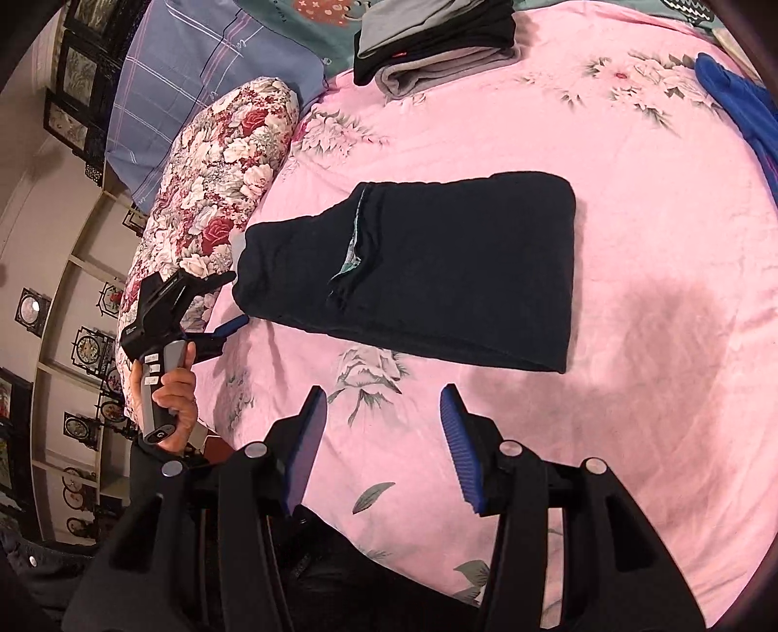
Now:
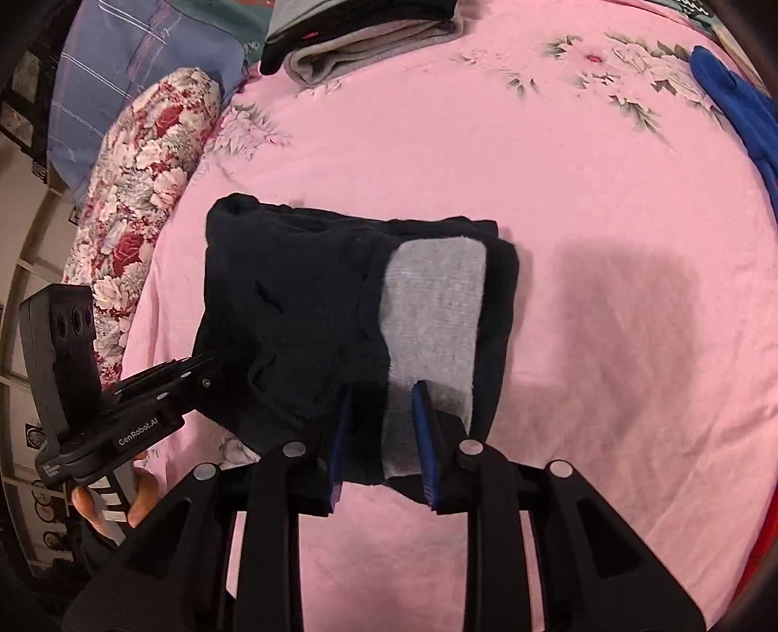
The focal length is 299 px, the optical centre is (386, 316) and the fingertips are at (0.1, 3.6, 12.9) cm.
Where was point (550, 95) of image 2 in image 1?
[591, 107]
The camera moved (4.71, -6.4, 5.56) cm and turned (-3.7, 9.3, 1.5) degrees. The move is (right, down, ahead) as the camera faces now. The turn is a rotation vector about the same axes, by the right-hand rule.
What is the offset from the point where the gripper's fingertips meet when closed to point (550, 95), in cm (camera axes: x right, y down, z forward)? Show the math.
In image 1: (591, 107)
Lens distortion: too large to triangulate
Estimated depth ≈ 16.5 cm
Right of the camera ≈ 13.4 cm
Down from the camera ≈ -18.0 cm
Offset = (right, down, depth) - fingertips = (13.4, -18.0, 16.5) - (0.1, 3.6, 12.9) = (13.3, -21.6, 3.6) cm
Between the fingers? no
